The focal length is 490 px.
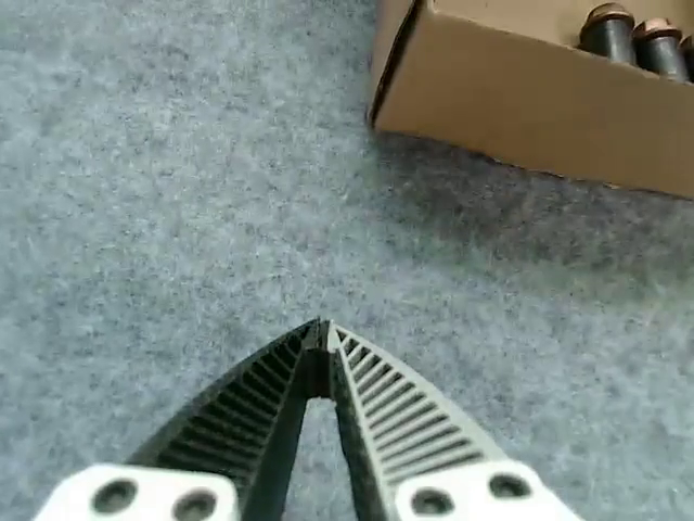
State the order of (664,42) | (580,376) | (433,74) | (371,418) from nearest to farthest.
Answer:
(371,418) < (433,74) < (580,376) < (664,42)

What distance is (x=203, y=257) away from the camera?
0.514 feet

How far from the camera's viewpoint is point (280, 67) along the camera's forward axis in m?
0.183

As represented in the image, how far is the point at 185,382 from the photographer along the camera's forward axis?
0.145 meters

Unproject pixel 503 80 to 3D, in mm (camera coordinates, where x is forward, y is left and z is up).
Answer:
(144, -46, 53)

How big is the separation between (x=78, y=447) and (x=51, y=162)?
0.290 feet

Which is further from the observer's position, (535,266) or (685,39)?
(685,39)

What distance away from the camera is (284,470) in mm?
100

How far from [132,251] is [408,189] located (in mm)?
95

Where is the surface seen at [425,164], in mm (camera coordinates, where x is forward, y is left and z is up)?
(181, -29, 35)

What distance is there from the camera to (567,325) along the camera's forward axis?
0.171 metres

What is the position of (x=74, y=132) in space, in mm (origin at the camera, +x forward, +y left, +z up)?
(161, 90, 42)

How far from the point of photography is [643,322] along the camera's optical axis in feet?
0.580

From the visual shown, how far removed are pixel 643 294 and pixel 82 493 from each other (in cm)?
18.4

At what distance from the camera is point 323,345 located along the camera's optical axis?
0.388 ft

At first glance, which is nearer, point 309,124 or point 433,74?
point 433,74

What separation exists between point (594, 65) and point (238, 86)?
0.116 meters

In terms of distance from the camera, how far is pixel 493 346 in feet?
0.539

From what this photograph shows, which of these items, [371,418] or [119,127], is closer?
[371,418]

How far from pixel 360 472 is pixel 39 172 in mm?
137

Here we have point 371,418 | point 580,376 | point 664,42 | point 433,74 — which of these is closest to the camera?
point 371,418

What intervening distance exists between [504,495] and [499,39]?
0.110m

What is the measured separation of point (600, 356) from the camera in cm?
17.0
